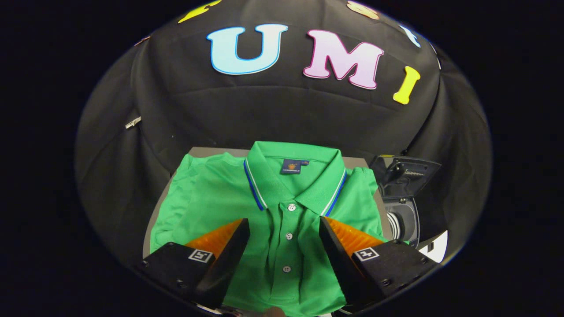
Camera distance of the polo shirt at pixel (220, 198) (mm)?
187

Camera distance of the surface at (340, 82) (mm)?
510

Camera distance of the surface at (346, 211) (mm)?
174

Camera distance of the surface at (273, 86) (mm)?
531

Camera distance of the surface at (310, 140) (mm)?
761

